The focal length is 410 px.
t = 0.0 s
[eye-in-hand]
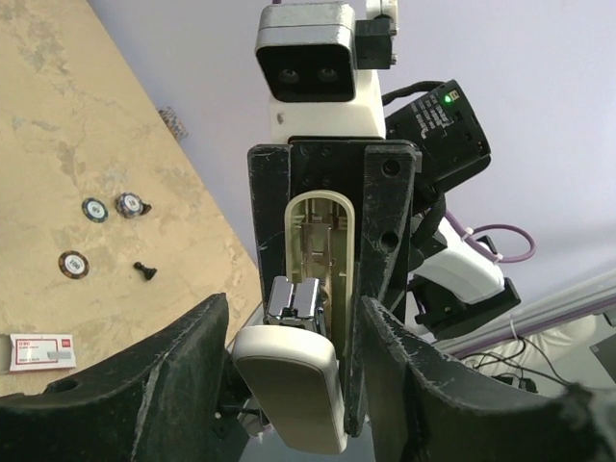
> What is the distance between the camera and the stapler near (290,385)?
121 millimetres
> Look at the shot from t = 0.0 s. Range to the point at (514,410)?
40 millimetres
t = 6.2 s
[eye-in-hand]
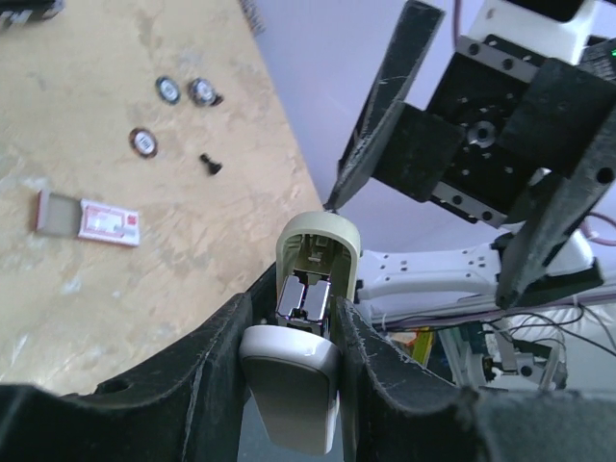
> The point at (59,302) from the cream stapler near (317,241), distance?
341 millimetres
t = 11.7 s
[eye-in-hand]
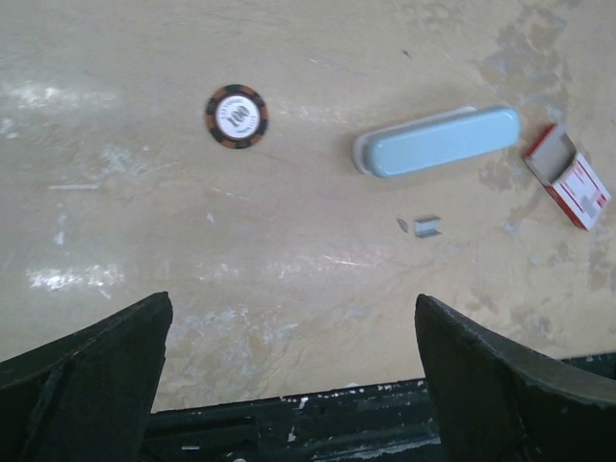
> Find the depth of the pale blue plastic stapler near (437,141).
264 millimetres
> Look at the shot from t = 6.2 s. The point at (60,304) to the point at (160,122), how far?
268 millimetres
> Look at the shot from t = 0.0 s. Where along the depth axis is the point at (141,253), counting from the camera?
654 millimetres
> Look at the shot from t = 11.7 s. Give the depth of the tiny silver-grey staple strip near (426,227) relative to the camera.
331 millimetres
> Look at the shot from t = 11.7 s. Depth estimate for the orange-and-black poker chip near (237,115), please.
263 millimetres
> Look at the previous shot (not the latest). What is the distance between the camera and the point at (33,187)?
392 millimetres
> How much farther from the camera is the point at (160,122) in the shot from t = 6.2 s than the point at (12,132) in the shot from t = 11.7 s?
318 millimetres
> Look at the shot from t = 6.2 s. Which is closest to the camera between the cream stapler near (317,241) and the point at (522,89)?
the cream stapler near (317,241)
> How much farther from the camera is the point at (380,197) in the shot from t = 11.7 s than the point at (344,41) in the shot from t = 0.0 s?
147 millimetres
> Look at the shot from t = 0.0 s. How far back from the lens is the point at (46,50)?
674 millimetres
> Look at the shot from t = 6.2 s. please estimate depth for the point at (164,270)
500 millimetres
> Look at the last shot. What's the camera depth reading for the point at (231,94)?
259 millimetres
